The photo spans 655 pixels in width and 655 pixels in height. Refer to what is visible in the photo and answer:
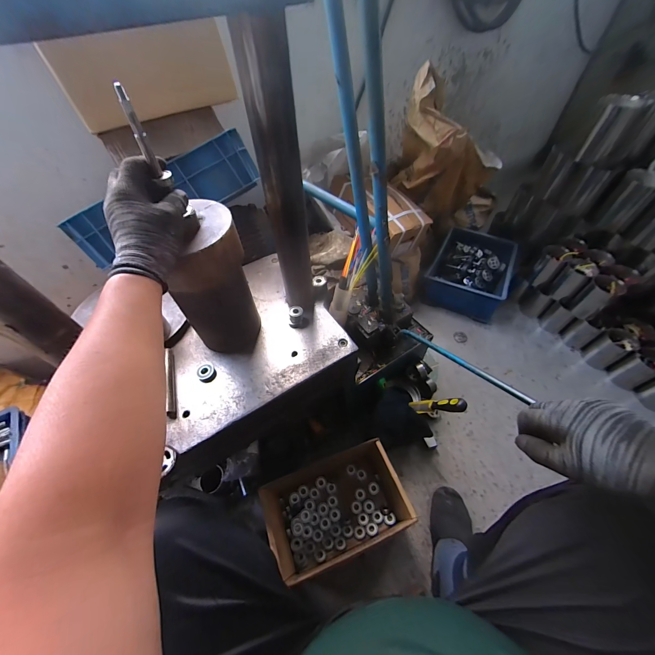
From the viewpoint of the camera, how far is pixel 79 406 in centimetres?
20.1

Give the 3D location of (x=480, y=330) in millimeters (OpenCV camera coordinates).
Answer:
(586, 11, 1072)

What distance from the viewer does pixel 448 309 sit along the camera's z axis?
1.133 m

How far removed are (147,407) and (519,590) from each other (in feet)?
1.705

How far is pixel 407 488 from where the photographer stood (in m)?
0.790

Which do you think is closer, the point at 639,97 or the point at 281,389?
the point at 281,389

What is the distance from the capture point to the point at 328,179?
1.062m

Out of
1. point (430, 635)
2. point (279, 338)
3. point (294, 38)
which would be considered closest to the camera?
point (430, 635)

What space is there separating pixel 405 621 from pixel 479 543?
474 millimetres

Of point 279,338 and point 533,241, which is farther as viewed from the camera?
point 533,241

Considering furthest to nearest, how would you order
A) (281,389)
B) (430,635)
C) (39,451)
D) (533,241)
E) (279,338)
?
(533,241) → (279,338) → (281,389) → (430,635) → (39,451)

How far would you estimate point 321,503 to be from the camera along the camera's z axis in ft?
2.461

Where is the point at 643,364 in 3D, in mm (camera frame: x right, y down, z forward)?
(949, 111, 840)

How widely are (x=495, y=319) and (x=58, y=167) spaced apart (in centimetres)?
142.2

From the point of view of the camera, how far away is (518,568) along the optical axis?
1.266 ft

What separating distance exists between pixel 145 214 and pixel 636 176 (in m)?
1.302

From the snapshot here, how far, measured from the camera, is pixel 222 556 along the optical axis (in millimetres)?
375

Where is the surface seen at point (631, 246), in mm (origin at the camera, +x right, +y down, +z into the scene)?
(982, -262, 903)

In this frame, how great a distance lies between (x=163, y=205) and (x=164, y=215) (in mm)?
16

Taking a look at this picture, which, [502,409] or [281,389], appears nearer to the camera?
[281,389]

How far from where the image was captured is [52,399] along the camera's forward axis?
0.206 meters

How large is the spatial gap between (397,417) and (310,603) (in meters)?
0.468

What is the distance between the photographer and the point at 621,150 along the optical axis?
93.3 cm
